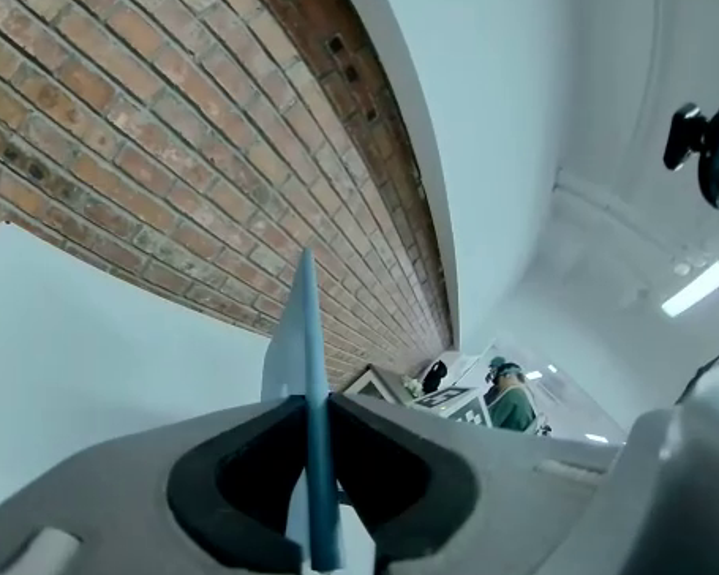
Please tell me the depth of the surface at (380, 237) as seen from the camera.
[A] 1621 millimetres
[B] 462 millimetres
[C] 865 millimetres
C
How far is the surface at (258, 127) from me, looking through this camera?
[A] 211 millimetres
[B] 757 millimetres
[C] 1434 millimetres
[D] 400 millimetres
D
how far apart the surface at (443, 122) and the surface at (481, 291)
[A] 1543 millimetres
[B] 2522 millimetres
A
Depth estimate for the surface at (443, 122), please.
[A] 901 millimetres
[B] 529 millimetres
B
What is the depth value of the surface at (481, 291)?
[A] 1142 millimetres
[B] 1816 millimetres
B
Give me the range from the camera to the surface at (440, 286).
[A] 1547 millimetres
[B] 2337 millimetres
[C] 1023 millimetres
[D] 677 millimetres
A
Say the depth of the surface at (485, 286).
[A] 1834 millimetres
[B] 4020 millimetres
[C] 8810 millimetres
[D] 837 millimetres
A
